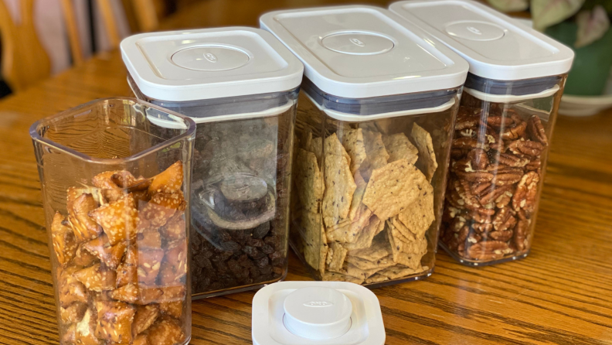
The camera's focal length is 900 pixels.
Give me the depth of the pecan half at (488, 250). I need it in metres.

0.640 metres

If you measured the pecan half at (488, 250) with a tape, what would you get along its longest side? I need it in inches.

1.2 inches

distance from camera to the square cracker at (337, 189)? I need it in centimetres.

57.9 centimetres

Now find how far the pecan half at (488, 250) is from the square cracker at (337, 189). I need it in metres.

0.133 metres

